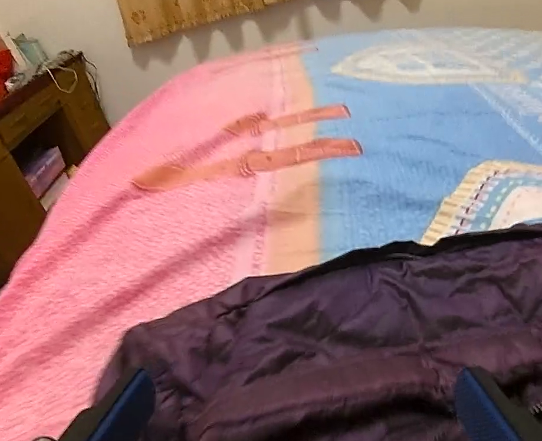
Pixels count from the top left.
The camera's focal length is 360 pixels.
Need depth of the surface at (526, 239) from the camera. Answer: 19.8 cm
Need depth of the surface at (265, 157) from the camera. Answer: 40.8 cm
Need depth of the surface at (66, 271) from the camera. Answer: 32.0 cm
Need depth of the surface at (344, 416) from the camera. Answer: 13.6 cm
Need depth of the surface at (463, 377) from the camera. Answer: 8.7 cm
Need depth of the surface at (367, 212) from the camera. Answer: 29.3 cm
